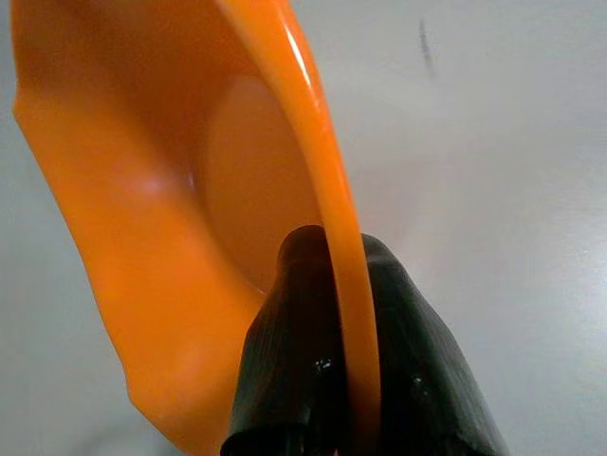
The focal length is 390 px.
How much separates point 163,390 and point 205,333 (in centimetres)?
3.0

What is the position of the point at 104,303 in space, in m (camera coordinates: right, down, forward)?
(-0.096, 0.039, 0.186)

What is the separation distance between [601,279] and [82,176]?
8.16 inches

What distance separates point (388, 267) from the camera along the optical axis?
68 millimetres

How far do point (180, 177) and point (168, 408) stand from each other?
100 mm

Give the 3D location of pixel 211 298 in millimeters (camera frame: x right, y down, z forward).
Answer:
(-40, 33, 171)

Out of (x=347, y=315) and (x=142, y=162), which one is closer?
(x=347, y=315)

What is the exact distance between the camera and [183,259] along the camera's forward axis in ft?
0.588

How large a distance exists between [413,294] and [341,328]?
0.047 ft

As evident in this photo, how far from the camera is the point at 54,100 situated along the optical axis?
17.0 centimetres

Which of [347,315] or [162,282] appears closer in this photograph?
[347,315]

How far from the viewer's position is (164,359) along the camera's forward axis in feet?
0.558

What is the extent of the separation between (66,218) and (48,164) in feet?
0.087

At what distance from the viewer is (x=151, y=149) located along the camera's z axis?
0.576 feet

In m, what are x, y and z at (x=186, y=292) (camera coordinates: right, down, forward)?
(-0.053, 0.031, 0.176)

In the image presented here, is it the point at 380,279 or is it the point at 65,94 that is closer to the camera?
the point at 380,279

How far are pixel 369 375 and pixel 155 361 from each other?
0.144m

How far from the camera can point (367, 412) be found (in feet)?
0.185

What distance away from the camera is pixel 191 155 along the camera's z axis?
0.551ft

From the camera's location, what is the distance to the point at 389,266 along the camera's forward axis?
0.068 meters

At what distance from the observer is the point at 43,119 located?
0.573 ft
